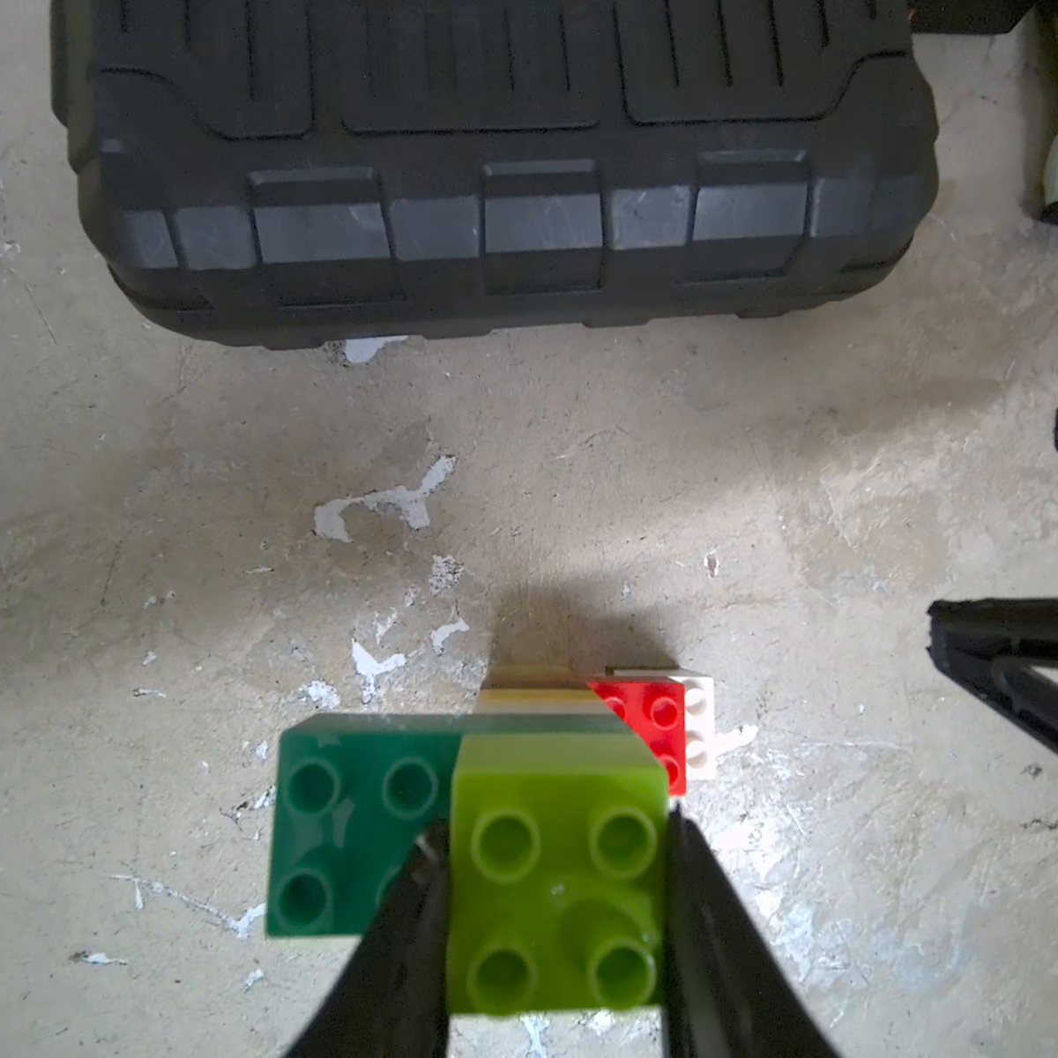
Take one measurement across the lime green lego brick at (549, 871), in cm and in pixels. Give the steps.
True size ≈ 3.0 cm
Edge pixels: (451, 869), (663, 874)
Size in the image = √((663 − 451)² + (874 − 869)²) = 212 px
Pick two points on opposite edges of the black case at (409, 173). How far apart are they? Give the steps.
True size ≈ 26.1 cm
Edge pixels: (77, 173), (935, 173)
Size in the image = 935 − 77 = 858 px
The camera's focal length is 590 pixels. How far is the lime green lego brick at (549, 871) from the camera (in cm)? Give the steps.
Depth = focal length × true size / size in the image = 590 × 3.0 / 212 = 8.3 cm
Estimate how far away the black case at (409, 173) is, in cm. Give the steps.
Depth = focal length × true size / size in the image = 590 × 26.1 / 858 = 17.9 cm
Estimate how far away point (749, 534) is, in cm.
25.3
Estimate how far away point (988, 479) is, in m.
0.27
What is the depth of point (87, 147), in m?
0.17
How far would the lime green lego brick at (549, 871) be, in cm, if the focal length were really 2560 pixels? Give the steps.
Depth = focal length × true size / size in the image = 2560 × 3.0 / 212 = 36.2 cm
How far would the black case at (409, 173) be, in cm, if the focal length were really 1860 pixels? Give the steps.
Depth = focal length × true size / size in the image = 1860 × 26.1 / 858 = 56.6 cm
